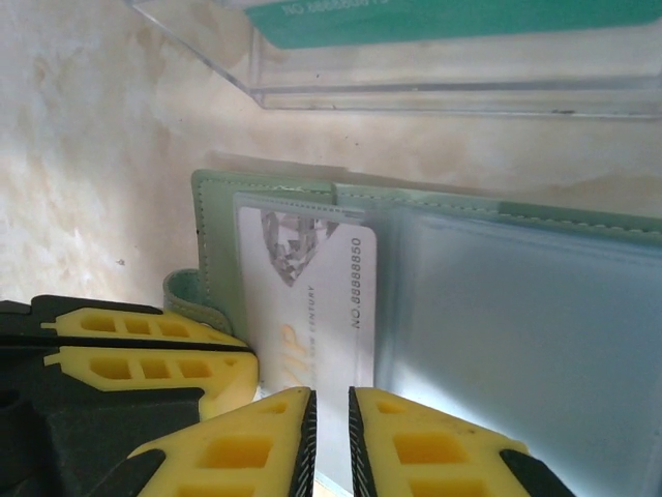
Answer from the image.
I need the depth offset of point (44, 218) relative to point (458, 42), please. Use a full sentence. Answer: The camera's distance to point (44, 218) is greater than its distance to point (458, 42) by 152 millimetres.
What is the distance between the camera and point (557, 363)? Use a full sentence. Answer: From the viewpoint of this photo, point (557, 363) is 87 millimetres away.
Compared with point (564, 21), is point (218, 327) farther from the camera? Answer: Yep
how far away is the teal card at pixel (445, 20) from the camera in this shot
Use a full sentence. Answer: From the viewpoint of this photo, the teal card at pixel (445, 20) is 83 millimetres away.
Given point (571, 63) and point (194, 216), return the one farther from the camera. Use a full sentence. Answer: Checking point (571, 63) against point (194, 216), the farther from the camera turns out to be point (194, 216).
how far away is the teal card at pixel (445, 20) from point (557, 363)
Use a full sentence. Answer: Measured in 3D, the distance from point (557, 363) to the teal card at pixel (445, 20) is 76 millimetres.
